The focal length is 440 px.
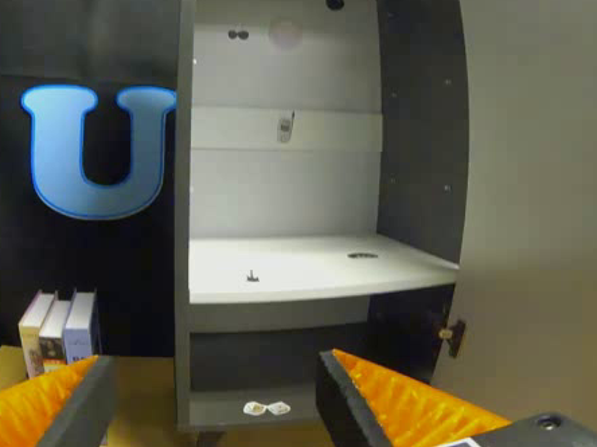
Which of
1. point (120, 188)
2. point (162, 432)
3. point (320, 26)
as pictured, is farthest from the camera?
point (120, 188)

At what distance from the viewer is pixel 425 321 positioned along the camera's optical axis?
24.84 inches

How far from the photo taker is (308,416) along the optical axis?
513 mm

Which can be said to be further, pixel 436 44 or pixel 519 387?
pixel 436 44

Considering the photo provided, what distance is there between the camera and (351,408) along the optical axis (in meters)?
0.118

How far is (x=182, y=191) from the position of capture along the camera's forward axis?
40.6cm

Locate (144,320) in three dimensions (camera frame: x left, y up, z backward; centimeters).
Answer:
(32.6, -25.2, -88.4)

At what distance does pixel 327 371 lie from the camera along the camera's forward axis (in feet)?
0.477

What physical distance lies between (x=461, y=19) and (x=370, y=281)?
1.354 ft

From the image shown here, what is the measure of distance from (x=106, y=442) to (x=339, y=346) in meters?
0.423

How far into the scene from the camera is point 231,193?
2.382ft

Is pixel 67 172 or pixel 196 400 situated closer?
pixel 196 400

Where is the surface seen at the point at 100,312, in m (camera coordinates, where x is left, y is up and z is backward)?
(0.416, -0.233, -0.847)

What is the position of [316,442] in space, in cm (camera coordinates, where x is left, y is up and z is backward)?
(-4.9, -41.6, -63.4)

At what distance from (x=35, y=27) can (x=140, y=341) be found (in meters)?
0.819

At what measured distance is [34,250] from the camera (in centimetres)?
77.3

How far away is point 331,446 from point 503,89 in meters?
0.637

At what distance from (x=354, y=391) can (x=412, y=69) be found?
66.2cm

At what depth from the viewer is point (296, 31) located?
0.704 metres

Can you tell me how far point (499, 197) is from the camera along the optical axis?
48.0 centimetres

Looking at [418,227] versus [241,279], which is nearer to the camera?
[241,279]

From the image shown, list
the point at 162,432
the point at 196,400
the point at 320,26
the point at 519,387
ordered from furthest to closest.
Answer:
the point at 320,26, the point at 162,432, the point at 196,400, the point at 519,387

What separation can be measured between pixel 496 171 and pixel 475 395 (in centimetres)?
32.3
